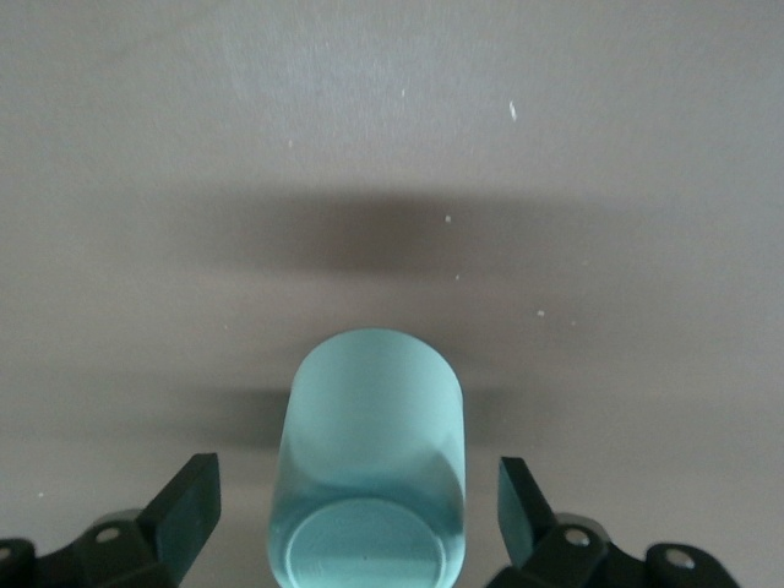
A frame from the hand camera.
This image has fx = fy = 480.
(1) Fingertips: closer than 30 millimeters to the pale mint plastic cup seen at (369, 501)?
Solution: No.
